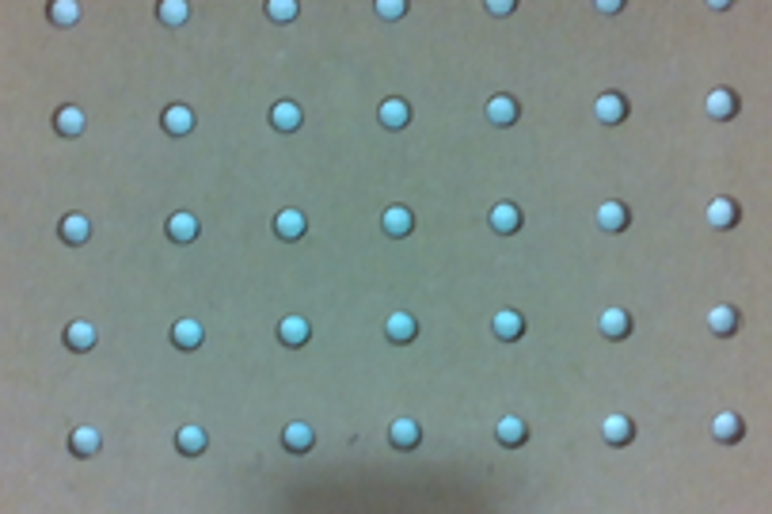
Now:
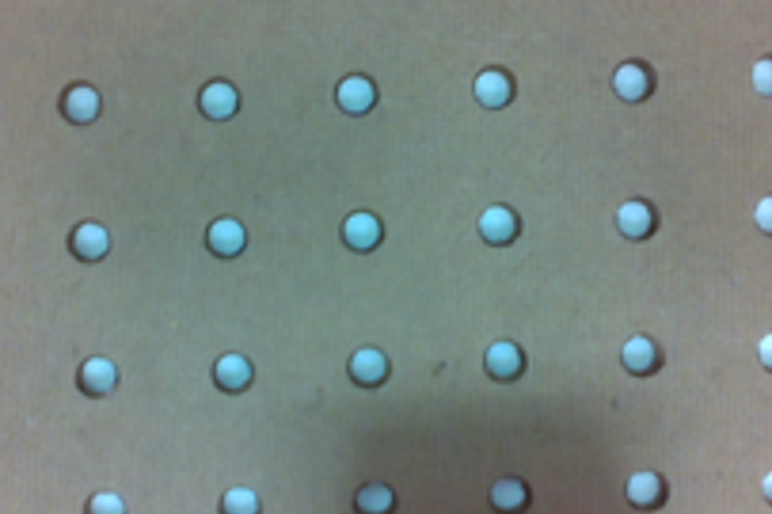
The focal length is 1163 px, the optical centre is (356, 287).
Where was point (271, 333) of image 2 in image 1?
[221, 410]
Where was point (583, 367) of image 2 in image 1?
[466, 440]
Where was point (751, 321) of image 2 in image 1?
[596, 406]
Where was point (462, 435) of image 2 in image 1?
[370, 492]
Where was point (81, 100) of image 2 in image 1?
[75, 225]
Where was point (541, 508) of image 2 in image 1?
out of view
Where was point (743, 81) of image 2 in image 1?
[590, 220]
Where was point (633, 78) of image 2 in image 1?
[506, 214]
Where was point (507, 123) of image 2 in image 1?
[408, 249]
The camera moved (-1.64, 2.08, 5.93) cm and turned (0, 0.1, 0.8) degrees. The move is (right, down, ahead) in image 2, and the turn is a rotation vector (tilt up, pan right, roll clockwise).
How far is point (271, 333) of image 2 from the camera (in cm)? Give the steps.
Same point in image 1: (221, 410)
Lens distortion: small
With the camera's turn undone = (221, 410) rotated by (0, -0.1, -0.8) degrees = (221, 412)
Parallax in y = 412 − 333 = 79 px
Pixels from centre = 412 − 287 = 125 px
Depth = (focal length × move down − pixels from centre × move ahead) ÷ parallax = (1163 × 2.08 − 125 × 5.93) ÷ 79 = (2419.04 − 741.25) ÷ 79 = 1677.79 ÷ 79 = 21.2 cm
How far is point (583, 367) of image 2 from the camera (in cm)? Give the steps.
Same point in image 1: (466, 440)
Lens distortion: small
With the camera's turn undone = (466, 440) rotated by (0, -0.1, -0.8) degrees = (466, 438)
Parallax in x = 466 − 583 = -117 px
Pixels from centre = 466 − 356 = 110 px
Depth = (focal length × move right − pixels from centre × move ahead) ÷ parallax = (1163 × (-1.64) − 110 × 5.93) ÷ (-117) = (-1907.32 − 652.3) ÷ (-117) = -2559.62 ÷ (-117) = 21.9 cm
